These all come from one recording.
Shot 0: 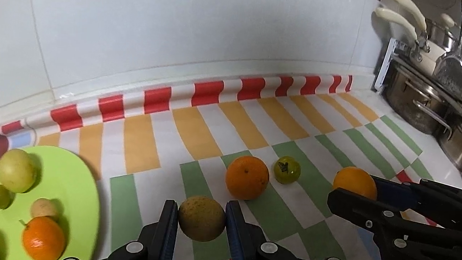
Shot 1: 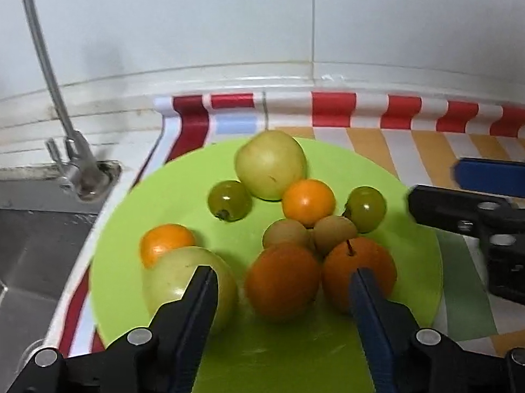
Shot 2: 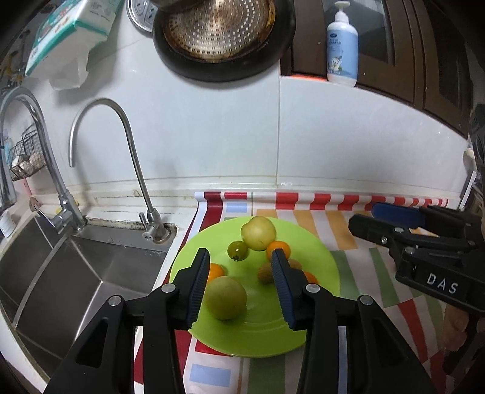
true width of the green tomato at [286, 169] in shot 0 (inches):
1
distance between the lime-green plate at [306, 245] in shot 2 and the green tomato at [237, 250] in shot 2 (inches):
4
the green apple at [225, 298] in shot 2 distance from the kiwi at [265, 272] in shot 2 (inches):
3
